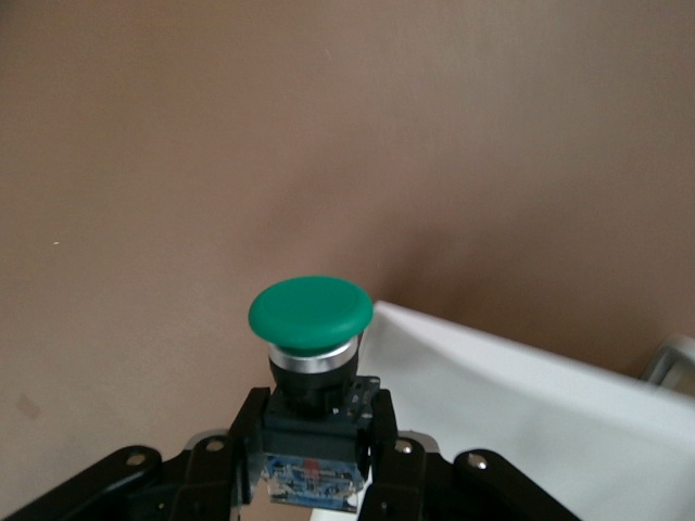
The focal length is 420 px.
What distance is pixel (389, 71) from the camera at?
31.1 centimetres

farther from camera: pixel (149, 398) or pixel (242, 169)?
pixel (149, 398)

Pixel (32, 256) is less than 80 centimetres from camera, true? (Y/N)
Y

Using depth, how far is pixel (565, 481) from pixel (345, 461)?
19.3 centimetres

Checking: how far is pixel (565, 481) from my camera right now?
25.6 centimetres

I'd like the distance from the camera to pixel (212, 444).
11.7 centimetres

